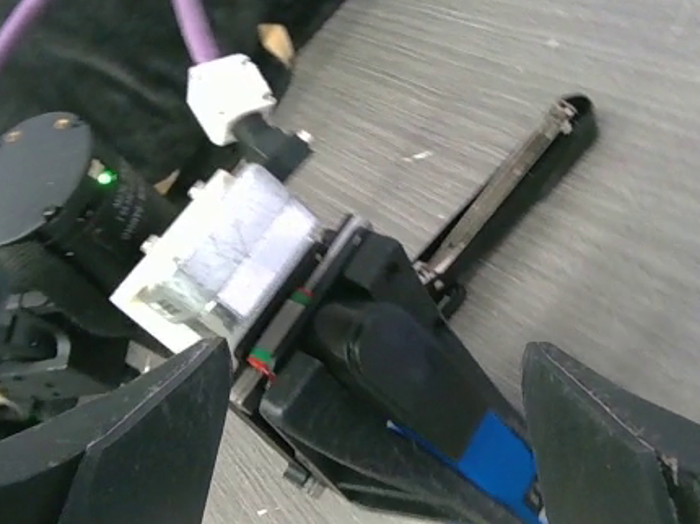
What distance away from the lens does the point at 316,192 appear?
52.5 centimetres

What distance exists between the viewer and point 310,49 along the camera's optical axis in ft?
2.04

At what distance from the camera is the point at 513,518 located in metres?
0.23

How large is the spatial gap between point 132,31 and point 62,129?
1.135 ft

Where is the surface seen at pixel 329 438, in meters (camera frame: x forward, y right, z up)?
(0.203, -0.006, -0.056)

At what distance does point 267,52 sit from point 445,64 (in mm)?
189

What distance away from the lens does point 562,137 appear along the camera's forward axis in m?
0.38

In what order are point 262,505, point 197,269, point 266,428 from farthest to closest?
point 262,505 > point 266,428 > point 197,269

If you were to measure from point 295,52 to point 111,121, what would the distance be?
191 mm

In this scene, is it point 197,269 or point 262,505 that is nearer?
point 197,269

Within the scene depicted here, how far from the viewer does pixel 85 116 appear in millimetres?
532

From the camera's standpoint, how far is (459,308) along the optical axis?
0.40m

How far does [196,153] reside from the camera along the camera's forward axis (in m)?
0.60

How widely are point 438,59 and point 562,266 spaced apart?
222mm

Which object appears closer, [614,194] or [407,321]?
[407,321]

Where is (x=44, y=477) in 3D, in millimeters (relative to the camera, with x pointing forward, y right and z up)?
(72, -34, -24)

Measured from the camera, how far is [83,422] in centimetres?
9.6

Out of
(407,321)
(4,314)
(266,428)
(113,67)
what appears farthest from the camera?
(113,67)

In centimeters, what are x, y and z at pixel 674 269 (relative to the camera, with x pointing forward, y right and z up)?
(32.9, 17.2, -0.4)

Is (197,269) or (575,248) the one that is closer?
(197,269)

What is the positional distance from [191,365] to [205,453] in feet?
0.06

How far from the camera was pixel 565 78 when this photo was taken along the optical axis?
0.43 m

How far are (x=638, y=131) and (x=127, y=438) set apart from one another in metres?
0.37
